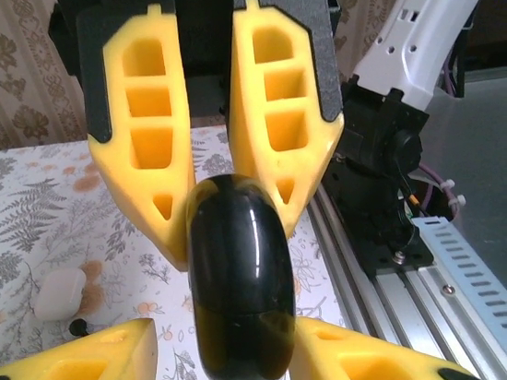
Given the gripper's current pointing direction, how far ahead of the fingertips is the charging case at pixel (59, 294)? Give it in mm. 215 millimeters
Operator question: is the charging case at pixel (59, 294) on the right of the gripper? nope
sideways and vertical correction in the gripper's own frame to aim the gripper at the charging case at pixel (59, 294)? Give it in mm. 160 millimeters to the left; 170 millimeters down
